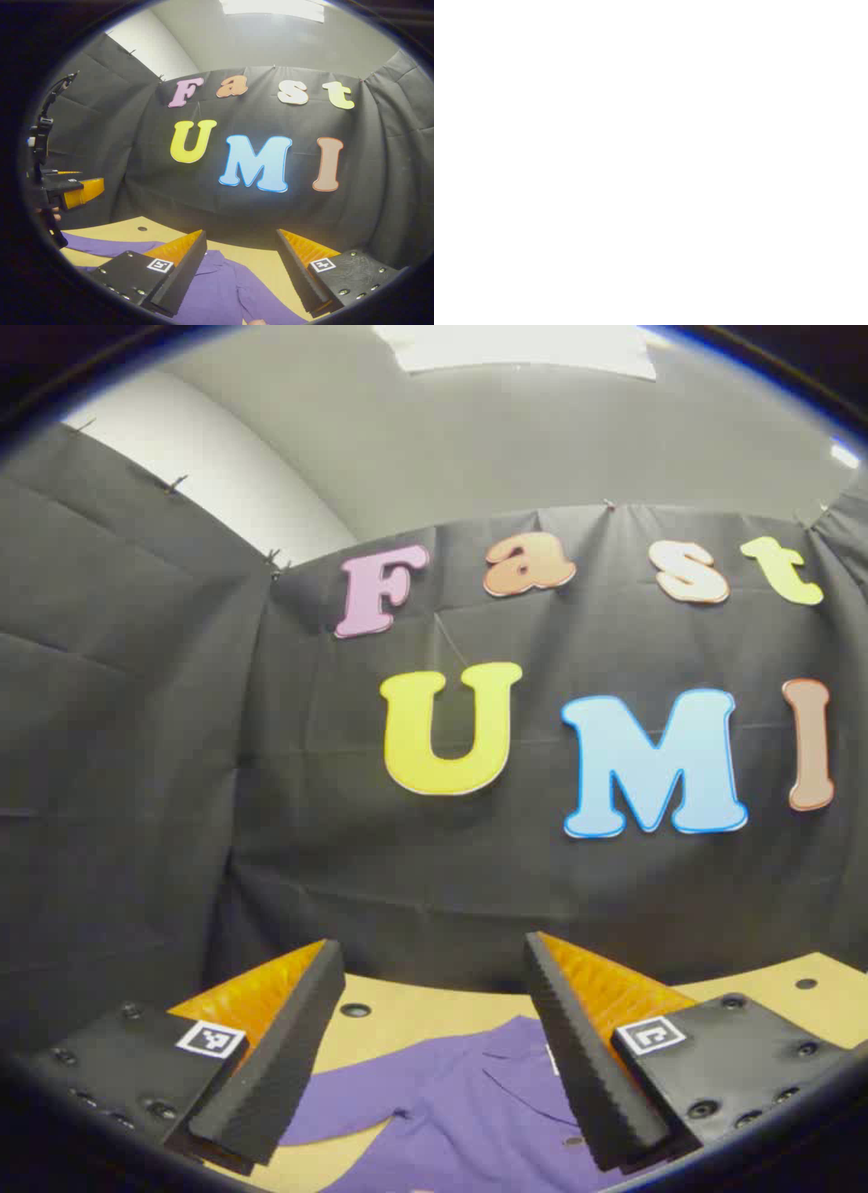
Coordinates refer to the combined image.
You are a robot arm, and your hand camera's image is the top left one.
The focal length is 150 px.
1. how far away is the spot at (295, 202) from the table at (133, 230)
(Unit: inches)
31.7 inches.
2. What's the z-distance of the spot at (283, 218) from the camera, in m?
0.569 meters.
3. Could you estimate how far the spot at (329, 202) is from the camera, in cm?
49.8 centimeters.
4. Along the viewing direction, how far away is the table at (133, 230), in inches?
22.1 inches.
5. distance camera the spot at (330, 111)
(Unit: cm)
56.9 centimeters.
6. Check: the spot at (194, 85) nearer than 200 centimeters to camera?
Yes.
